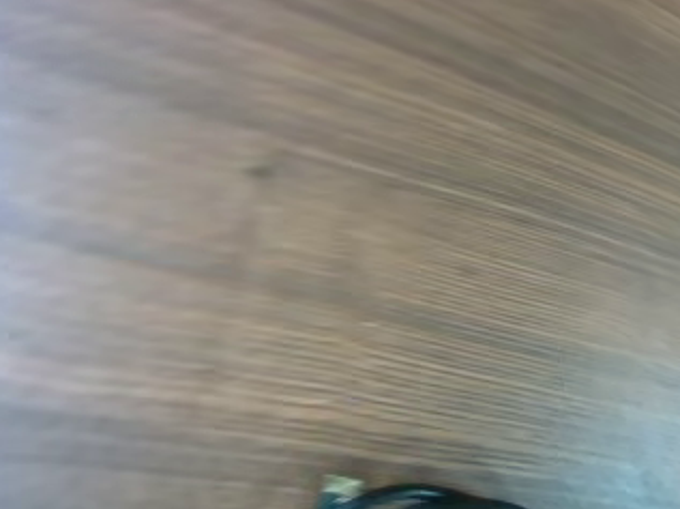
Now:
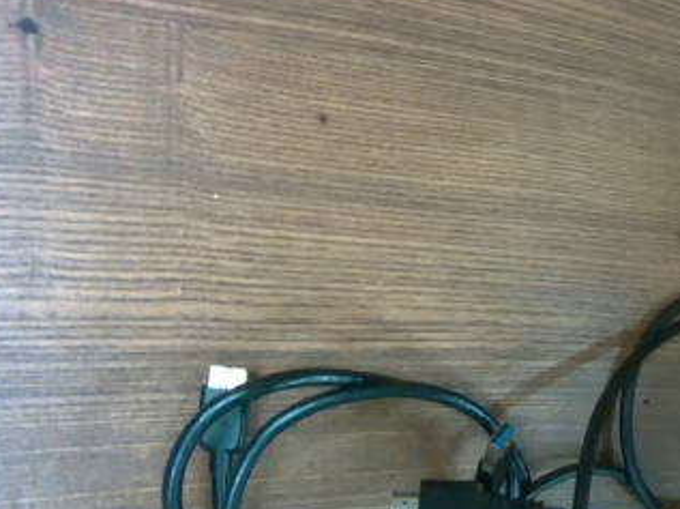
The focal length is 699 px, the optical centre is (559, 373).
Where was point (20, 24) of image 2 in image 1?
[255, 171]
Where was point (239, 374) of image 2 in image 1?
[357, 479]
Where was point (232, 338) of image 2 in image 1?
[357, 446]
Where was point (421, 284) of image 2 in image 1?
[518, 420]
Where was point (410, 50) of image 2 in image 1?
[546, 225]
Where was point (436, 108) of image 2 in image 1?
[557, 274]
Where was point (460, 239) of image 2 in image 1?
[556, 385]
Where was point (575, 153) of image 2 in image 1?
[661, 324]
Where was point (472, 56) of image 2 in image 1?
[593, 236]
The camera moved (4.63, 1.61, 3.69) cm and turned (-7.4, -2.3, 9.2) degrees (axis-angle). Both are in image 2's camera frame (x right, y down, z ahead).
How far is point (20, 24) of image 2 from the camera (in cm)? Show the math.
Match in image 1: (255, 171)
Lens distortion: too large to triangulate
Depth: about 19.8 cm
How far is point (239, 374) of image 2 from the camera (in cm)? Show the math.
Match in image 1: (357, 479)
Lens distortion: small
Without the rotation = (357, 479) rotated by (7.4, 2.3, -9.2) degrees = (401, 416)
Disparity in x = 401 - 239 = 162 px
Pixels from centre = 401 - 559 = -158 px
Depth = (focal length * move right - pixels from centre * move ahead) / disparity = (699 * 4.63 - (-158) * 3.69) / 162 = (3236.37 - (-583.02)) / 162 = 3819.39 / 162 = 23.6 cm
